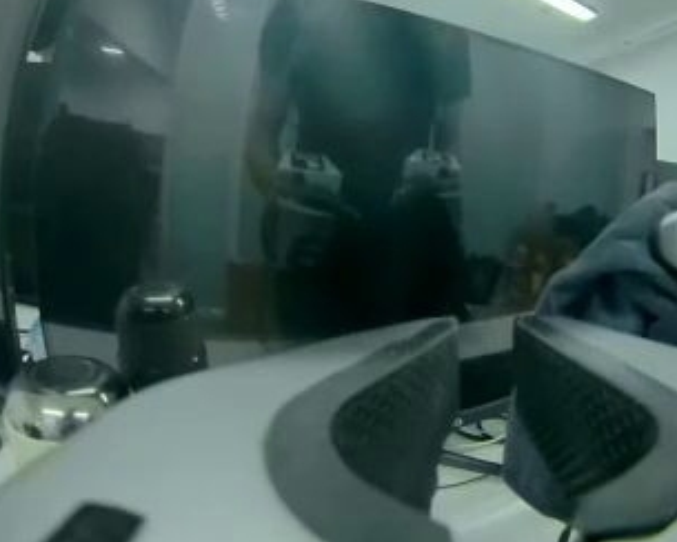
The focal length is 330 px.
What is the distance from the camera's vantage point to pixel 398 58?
22.0 centimetres

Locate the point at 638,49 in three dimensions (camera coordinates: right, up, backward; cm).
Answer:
(294.9, 215.7, -193.4)

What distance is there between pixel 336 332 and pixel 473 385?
0.141 m

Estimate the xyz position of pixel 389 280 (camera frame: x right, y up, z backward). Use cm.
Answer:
(3.9, -0.9, -27.4)

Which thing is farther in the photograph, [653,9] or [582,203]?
[653,9]

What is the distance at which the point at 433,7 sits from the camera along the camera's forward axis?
107.64 inches

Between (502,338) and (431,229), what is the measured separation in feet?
0.445

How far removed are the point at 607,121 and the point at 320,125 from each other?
0.304 metres

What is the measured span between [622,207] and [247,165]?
15.11 inches

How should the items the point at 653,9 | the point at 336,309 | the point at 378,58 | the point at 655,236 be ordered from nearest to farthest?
the point at 655,236
the point at 378,58
the point at 336,309
the point at 653,9

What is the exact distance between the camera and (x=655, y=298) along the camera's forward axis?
95 millimetres

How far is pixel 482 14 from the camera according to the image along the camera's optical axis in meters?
2.667

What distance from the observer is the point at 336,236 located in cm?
25.9

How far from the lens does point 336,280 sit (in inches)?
10.59

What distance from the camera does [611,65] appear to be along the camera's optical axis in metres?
2.295

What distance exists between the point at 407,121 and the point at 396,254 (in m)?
0.105

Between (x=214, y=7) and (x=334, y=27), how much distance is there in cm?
8.8

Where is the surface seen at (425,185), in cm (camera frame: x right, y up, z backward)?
(6.5, 6.5, -25.3)

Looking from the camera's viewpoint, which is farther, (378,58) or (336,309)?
(336,309)

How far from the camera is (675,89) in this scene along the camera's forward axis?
167.6 centimetres

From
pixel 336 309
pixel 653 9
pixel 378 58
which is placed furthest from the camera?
pixel 653 9

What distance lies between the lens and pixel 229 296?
0.267 m

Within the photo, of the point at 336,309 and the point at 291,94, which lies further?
the point at 336,309
